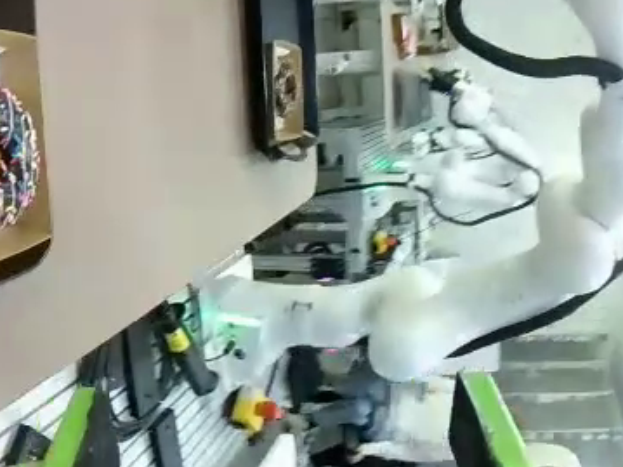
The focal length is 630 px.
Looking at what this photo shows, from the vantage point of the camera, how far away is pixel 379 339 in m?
1.055

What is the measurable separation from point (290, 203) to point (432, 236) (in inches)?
110.79

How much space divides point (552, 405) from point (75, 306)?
5.406 m

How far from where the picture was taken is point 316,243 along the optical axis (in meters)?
2.756

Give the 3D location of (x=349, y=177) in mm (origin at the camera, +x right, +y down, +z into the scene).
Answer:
(158, -227, 2572)

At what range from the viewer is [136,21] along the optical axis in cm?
57.7

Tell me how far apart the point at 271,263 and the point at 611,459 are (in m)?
3.713

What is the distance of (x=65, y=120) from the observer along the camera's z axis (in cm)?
48.0

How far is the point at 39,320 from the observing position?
455 millimetres

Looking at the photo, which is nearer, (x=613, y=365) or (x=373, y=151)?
(x=373, y=151)

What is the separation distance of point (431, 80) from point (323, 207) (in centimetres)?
76.4

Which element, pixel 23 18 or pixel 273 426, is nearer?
pixel 23 18

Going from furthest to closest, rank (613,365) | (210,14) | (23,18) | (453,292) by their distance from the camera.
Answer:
(613,365), (453,292), (210,14), (23,18)

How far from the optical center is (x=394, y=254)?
3060 mm

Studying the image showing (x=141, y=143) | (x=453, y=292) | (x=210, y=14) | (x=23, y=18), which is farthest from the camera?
(x=453, y=292)

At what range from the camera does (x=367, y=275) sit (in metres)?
2.742

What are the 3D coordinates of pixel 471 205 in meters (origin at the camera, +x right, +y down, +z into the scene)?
(0.726, -0.120, 2.795)

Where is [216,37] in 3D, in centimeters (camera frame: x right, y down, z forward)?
(-12.0, -24.7, 76.1)

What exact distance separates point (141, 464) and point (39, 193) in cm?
60.2

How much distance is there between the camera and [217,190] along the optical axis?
781 mm

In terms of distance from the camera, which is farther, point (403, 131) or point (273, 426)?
point (403, 131)

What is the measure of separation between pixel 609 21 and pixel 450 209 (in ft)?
7.142

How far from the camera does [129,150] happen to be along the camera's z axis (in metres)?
0.580
